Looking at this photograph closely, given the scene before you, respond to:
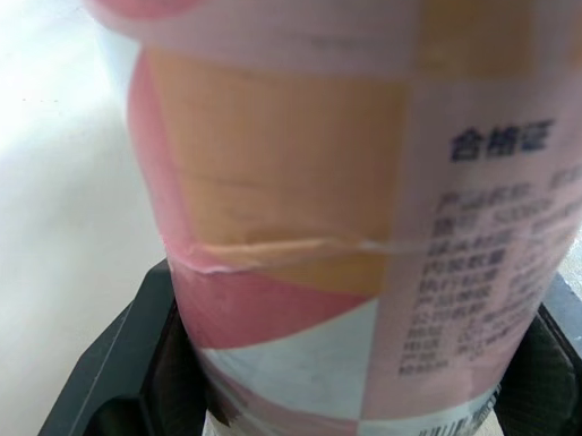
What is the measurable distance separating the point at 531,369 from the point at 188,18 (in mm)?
65

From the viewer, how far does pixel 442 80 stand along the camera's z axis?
0.127 ft

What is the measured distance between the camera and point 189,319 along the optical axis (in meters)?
0.062

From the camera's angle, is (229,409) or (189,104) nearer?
(189,104)

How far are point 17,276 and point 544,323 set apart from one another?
133 mm

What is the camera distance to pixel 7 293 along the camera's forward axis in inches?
4.94

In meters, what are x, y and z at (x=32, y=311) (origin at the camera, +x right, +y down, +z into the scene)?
(-0.069, 0.025, 0.121)

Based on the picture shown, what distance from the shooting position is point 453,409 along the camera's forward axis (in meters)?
0.060

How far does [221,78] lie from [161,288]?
0.039 meters

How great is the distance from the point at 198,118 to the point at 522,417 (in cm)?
6.4

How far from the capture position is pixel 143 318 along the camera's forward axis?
65 millimetres

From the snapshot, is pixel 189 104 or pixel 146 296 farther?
pixel 146 296

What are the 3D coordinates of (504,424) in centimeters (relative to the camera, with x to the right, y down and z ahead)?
(3.5, 3.4, 7.2)

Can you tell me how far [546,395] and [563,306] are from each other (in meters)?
0.013

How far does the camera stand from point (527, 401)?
0.215 ft

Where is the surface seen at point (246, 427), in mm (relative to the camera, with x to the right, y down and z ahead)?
(-7, 31, 66)

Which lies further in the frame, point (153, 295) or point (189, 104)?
point (153, 295)

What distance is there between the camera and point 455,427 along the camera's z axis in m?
0.063

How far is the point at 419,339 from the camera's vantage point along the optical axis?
0.169 ft

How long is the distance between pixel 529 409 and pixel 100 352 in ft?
0.207

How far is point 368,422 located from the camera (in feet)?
0.188
